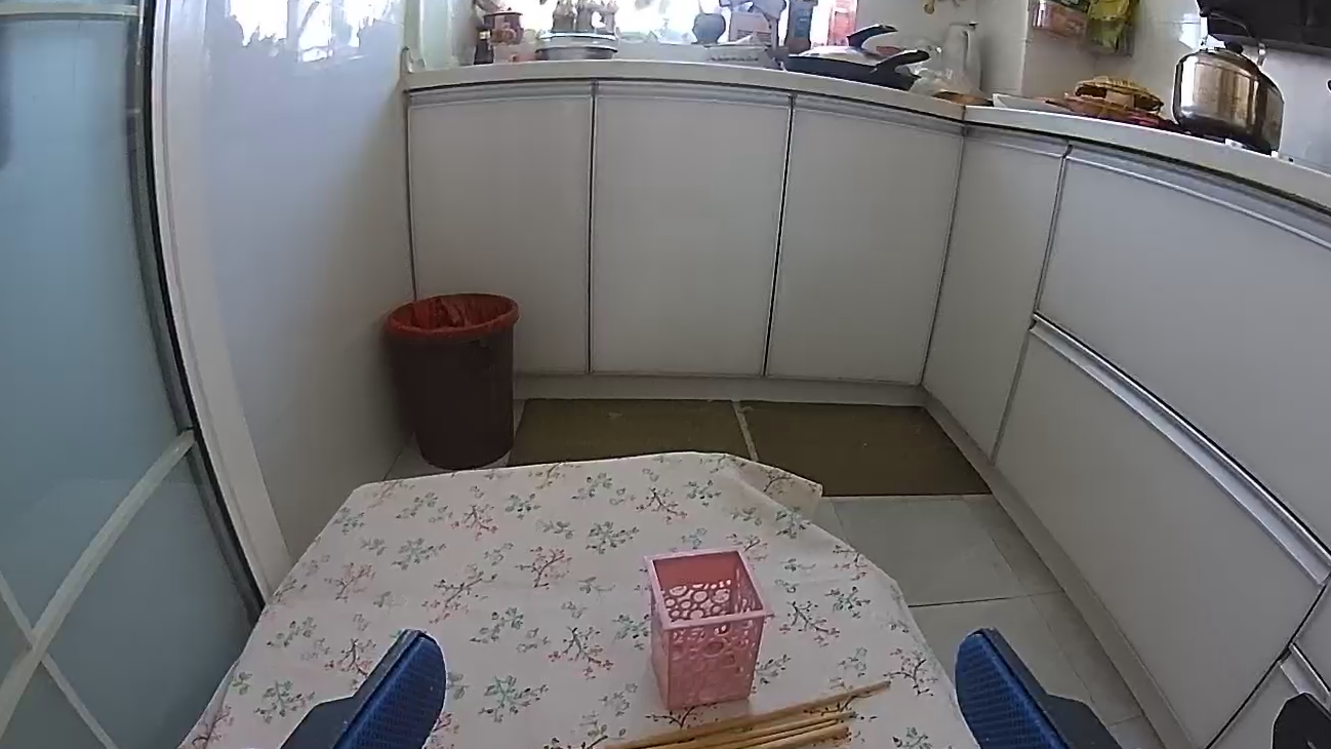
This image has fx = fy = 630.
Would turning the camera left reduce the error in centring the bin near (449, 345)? Yes.
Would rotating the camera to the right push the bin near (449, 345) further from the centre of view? Yes.
